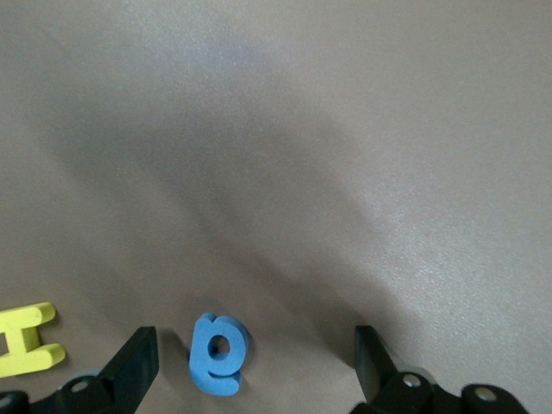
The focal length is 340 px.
In gripper coordinates, the offset from the fingertips to the yellow foam letter near x=26, y=357 is ten centimetres left, one centimetre down and one centimetre back.
The camera sees the blue foam letter near x=213, y=368 at a depth of fourteen centimetres.
To line up with the blue foam letter near x=213, y=368, the gripper must shift left.
